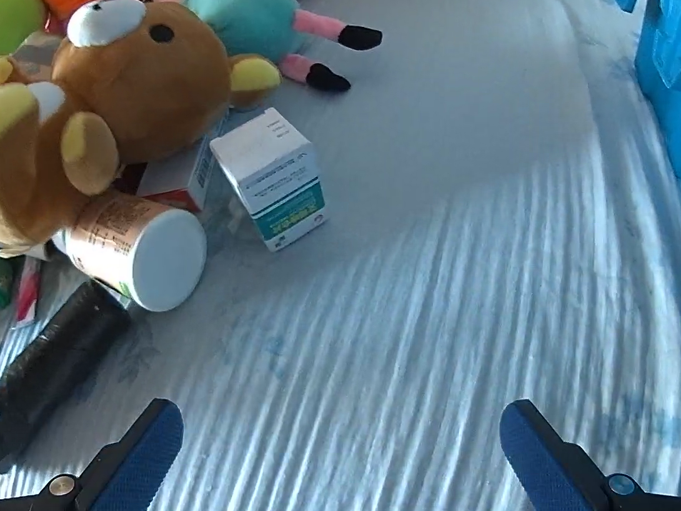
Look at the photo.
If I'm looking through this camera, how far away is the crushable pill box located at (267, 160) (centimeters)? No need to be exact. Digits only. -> 15
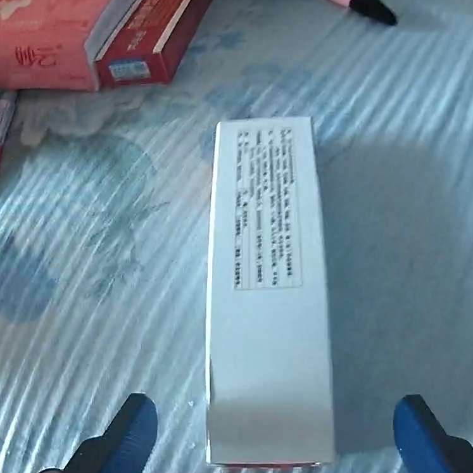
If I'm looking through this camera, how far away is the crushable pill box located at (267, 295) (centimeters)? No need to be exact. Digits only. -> 12
